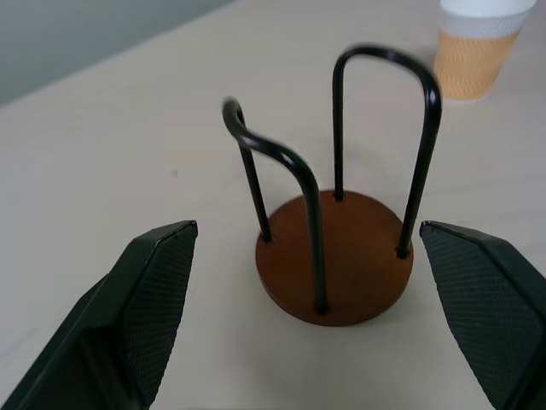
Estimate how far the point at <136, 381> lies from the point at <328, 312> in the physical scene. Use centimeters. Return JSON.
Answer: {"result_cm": 14}
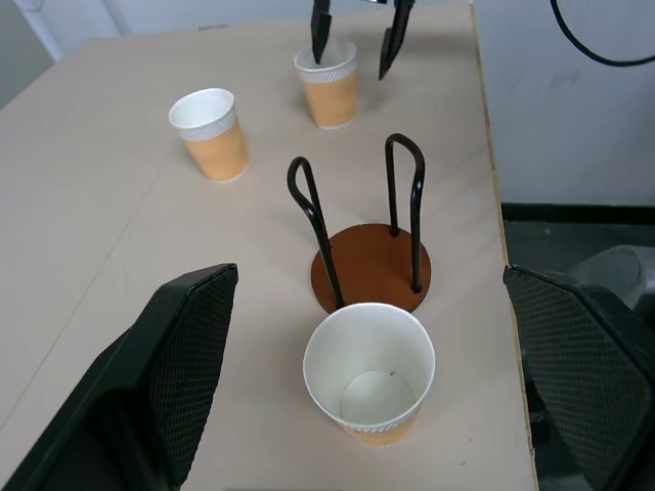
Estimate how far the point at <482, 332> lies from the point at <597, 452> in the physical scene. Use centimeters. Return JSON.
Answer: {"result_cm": 26}
